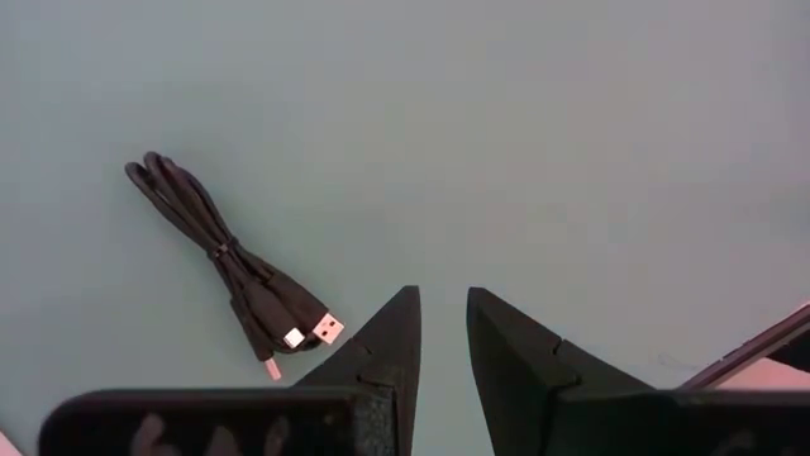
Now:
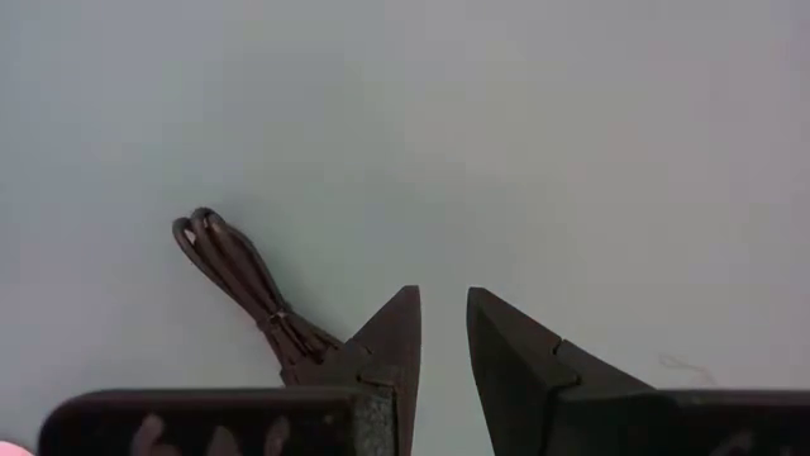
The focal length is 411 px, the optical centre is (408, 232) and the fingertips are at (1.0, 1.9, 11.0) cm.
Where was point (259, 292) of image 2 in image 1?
[208, 225]
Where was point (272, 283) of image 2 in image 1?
[220, 219]
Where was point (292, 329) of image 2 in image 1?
[240, 259]
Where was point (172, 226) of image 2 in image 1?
[124, 168]
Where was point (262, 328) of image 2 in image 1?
[212, 258]
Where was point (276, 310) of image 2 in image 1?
[224, 242]
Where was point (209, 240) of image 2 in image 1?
[163, 177]
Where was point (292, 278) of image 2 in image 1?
[239, 217]
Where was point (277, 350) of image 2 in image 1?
[226, 276]
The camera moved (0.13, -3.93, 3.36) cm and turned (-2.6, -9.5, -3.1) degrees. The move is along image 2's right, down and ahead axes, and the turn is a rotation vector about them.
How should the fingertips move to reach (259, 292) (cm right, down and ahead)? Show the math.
Match in image 1: (208, 225)
Lens distortion: small
Corrected for the turn = (208, 225) rotated by (2.6, 9.5, 3.1) degrees = (287, 199)
Disparity in y = 199 − 292 = -93 px
Pixels from centre = 199 − 232 = -33 px
Depth = (focal length × move down − pixels from centre × move ahead) / disparity = (411 × (-3.93) − (-33) × 3.36) / (-93) = (-1615.23 − (-110.88)) / (-93) = -1504.35 / (-93) = 16.2 cm
Right of the camera = (x − centre x) × depth / focal length = (259 − 408) × 16.2 / 411 = -5.9 cm
Down from the camera = (y − centre y) × depth / focal length = (292 − 232) × 16.2 / 411 = 2.4 cm
From the fingertips = (right, down, depth) − fingertips = (-5.9, 2.4, 16.2) − (1.0, 1.9, 11.0) = (-6.9, 0.5, 5.2) cm
Is that point where the fingertips would close? no
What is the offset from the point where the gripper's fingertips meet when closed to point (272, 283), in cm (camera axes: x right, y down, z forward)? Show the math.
Match in image 1: (220, 219)
Lens distortion: small
Corrected for the turn = (220, 219) rotated by (2.6, 9.5, 3.1) degrees = (298, 194)
Disparity in y = 194 − 283 = -89 px
Pixels from centre = 194 − 232 = -38 px
Depth = (focal length × move down − pixels from centre × move ahead) / disparity = (411 × (-3.93) − (-38) × 3.36) / (-89) = (-1615.23 − (-127.68)) / (-89) = -1487.55 / (-89) = 16.7 cm
Right of the camera = (x − centre x) × depth / focal length = (272 − 408) × 16.7 / 411 = -5.5 cm
Down from the camera = (y − centre y) × depth / focal length = (283 − 232) × 16.7 / 411 = 2.1 cm
From the fingertips = (right, down, depth) − fingertips = (-5.5, 2.1, 16.7) − (1.0, 1.9, 11.0) = (-6.5, 0.2, 5.7) cm
Is that point where the fingertips would close? no
